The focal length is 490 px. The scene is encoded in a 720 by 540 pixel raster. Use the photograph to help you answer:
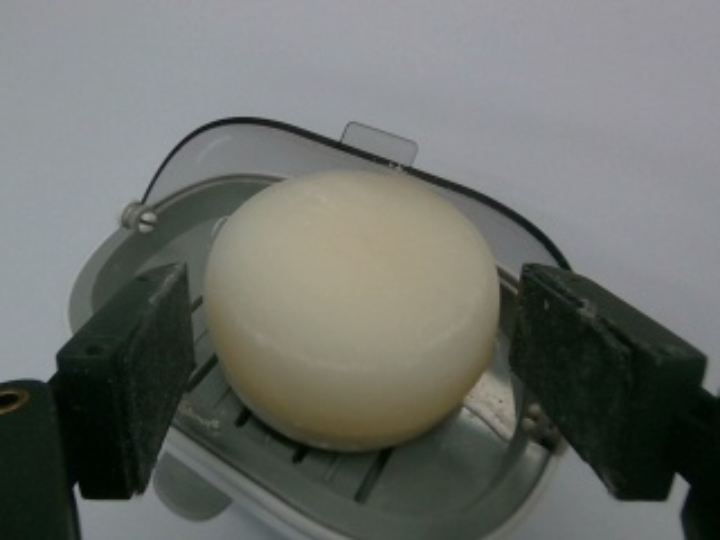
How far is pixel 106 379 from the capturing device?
0.061 metres

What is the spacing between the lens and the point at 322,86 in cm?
21.6

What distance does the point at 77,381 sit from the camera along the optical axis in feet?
0.200

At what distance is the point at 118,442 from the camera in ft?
0.210

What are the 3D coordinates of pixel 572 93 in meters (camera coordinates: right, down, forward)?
(0.082, -0.068, 0.196)

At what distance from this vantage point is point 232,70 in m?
0.229

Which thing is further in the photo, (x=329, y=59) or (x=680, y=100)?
(x=329, y=59)

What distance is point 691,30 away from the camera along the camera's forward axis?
20.1 centimetres

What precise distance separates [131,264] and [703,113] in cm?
20.2

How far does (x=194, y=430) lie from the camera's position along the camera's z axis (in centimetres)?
10.8

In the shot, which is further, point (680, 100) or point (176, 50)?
point (176, 50)

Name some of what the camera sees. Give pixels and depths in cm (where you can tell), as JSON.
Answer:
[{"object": "round cream soap bar", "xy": [349, 304]}, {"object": "grey soap dish", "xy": [118, 271], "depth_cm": 13.6}]

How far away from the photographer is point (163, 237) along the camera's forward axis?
0.147 m

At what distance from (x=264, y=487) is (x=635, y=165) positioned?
0.163m

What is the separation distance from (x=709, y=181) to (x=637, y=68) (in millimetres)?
54

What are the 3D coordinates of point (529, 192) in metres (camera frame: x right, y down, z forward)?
(0.060, -0.028, 0.181)

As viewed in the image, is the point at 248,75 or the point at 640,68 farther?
the point at 248,75
